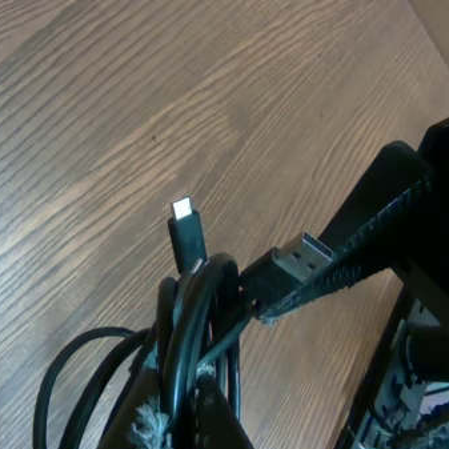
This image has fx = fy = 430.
**Question:** How long is the black USB plug at 285,267? Measure in centimeters.
**Answer:** 3.1 centimetres

**Question:** I'd like to know the width of the black USB plug at 285,267. Measure in centimeters.
**Answer:** 1.5 centimetres

**Question:** Camera-to-black USB plug at 285,267 range? Measure in centimeters.
**Answer:** 14.8 centimetres

